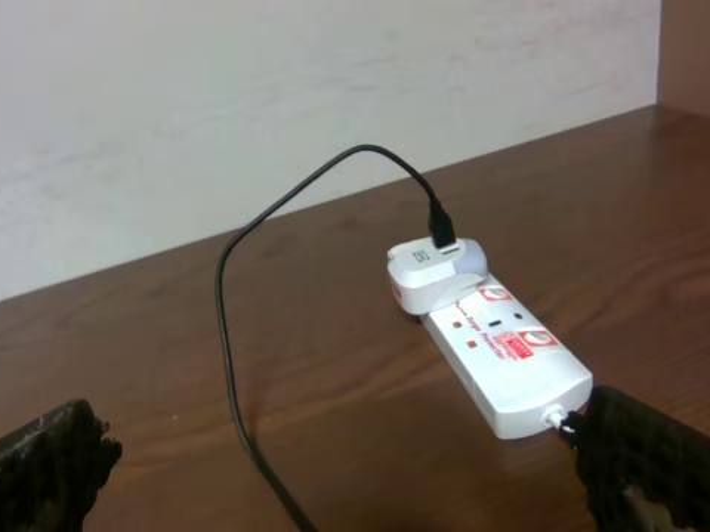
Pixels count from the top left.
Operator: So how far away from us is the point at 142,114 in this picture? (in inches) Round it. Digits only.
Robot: 20
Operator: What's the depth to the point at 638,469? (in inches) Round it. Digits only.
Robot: 3
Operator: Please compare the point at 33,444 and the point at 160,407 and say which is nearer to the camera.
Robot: point at 33,444
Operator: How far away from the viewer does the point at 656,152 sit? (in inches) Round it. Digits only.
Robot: 22
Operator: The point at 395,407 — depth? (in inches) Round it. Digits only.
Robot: 12
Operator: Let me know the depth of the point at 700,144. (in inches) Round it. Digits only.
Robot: 21
